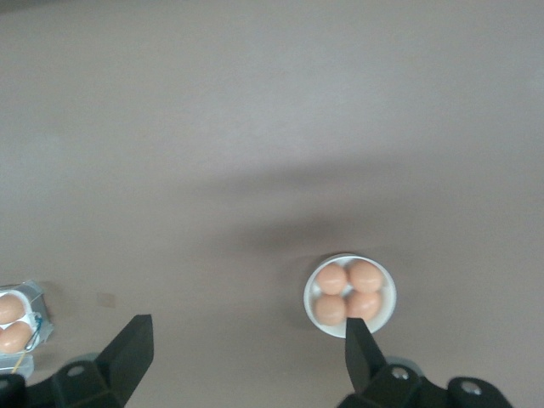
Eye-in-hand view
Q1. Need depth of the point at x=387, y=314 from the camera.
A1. 44.2 centimetres

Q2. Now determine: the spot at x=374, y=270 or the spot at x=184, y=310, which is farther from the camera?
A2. The spot at x=184, y=310

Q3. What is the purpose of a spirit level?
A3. A spirit level is used to check whether a surface is exactly horizontal or vertical.

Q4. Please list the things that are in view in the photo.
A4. The photo shows brown eggs in a round white bowl, more eggs in a clear container at the left edge, and two black gripper fingers on a plain grey surface.

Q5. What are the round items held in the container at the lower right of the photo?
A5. Brown eggs

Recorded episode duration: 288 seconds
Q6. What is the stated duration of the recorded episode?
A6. 288 seconds

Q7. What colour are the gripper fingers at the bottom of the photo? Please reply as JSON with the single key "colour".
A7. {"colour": "black"}

